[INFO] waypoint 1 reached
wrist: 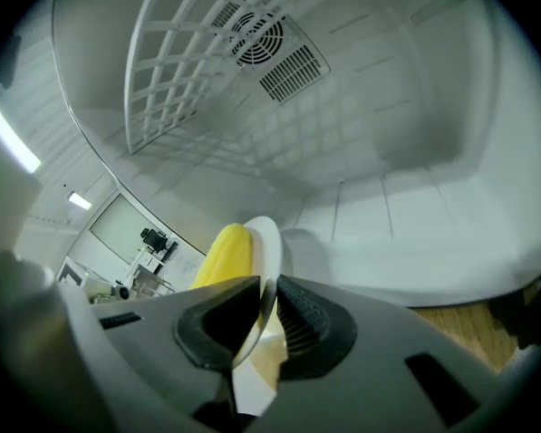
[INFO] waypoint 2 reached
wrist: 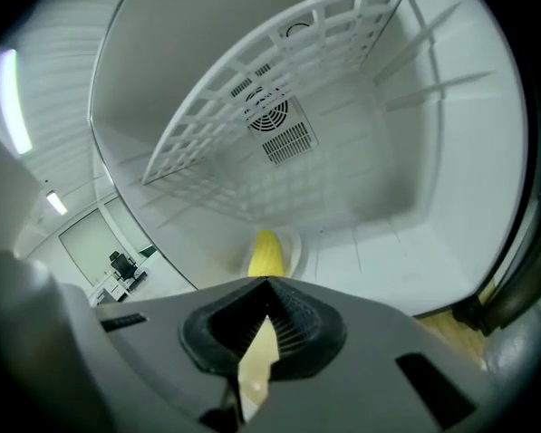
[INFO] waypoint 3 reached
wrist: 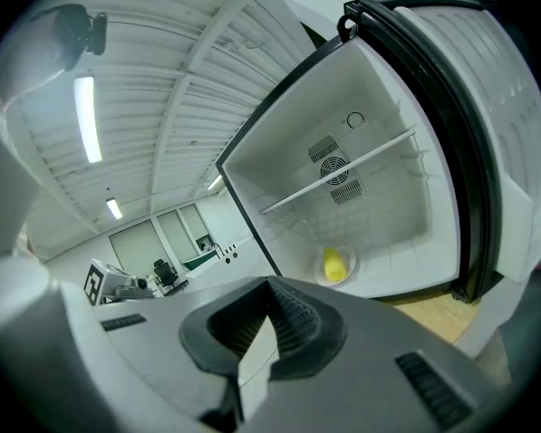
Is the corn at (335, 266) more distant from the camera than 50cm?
nope
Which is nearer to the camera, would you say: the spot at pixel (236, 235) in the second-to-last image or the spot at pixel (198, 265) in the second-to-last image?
the spot at pixel (198, 265) in the second-to-last image
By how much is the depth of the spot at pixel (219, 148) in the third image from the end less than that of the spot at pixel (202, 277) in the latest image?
195.8cm
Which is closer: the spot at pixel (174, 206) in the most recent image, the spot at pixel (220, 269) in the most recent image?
the spot at pixel (220, 269) in the most recent image
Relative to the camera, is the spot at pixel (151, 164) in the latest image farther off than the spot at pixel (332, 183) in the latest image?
yep
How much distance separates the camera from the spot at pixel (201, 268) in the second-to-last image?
22.3cm
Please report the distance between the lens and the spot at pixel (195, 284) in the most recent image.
218.0cm
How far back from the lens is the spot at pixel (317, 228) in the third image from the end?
17.7cm
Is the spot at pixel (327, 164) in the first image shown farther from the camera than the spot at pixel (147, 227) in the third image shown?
nope
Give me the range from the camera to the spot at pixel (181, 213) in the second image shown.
21.9cm
